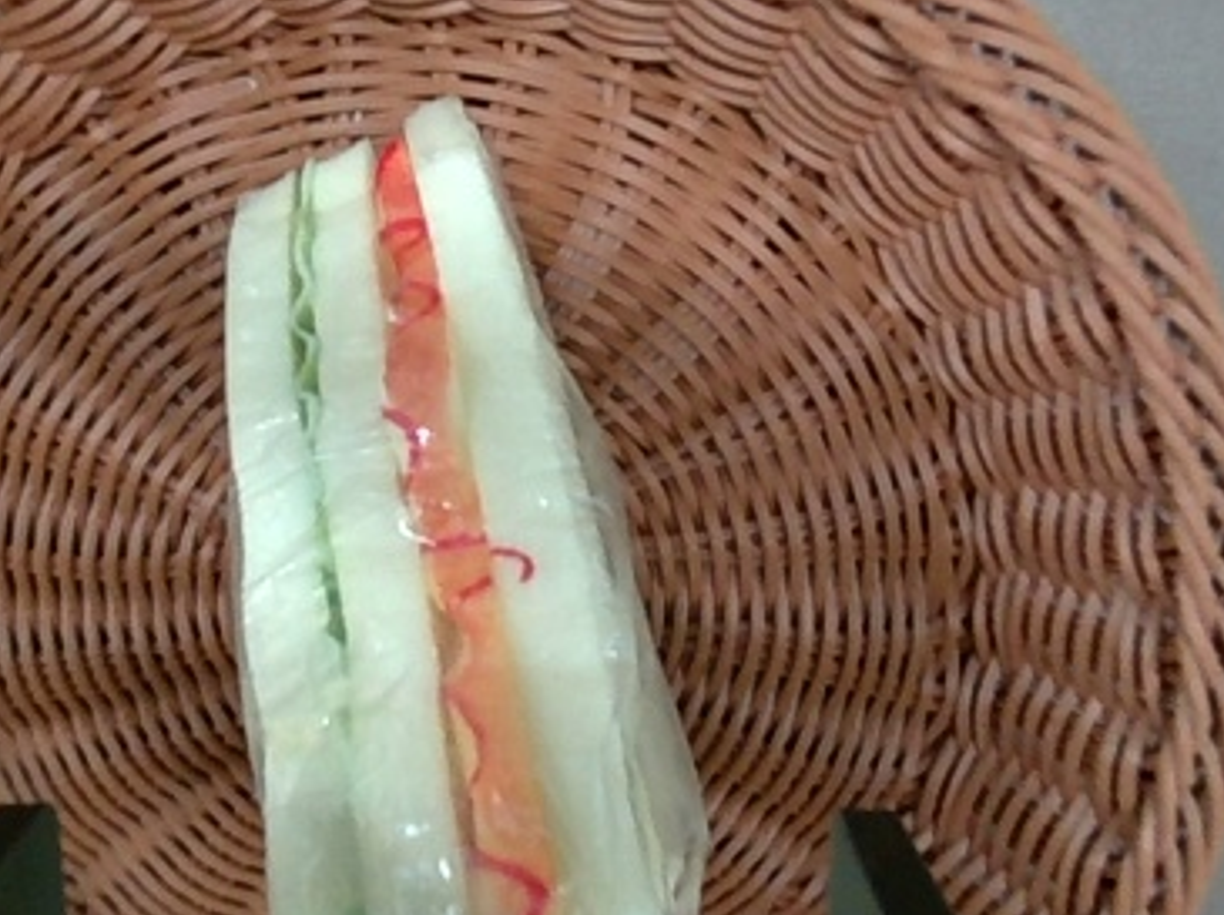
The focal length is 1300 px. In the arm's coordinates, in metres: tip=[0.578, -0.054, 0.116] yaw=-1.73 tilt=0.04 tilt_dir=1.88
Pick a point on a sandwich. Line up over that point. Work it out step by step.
Sandwich: pixel (447, 661)
Going straight down, the gripper lands at: (455, 829)
Error right in the image: about -0.002 m
Error up in the image: about 0.018 m
Image right, in the arm's axes = (cos(yaw), sin(yaw)) = (cos(-1.73), sin(-1.73)) = (-0.159, -0.987)
Image up, in the arm's axes = (-sin(yaw), cos(yaw)) = (0.987, -0.159)
Move = error right * image right + error up * image up = -0.002 * (-0.159, -0.987) + 0.018 * (0.987, -0.159) = (0.018, -0.001) m
Goal = tip + move = (0.578, -0.054) + (0.018, -0.001) = (0.596, -0.055) m
Distance to move = sqrt(0.018^2 + (-0.001)^2) = 0.018 m
Lined up already (within 0.02 m)? 0.018 < 0.02, so yes
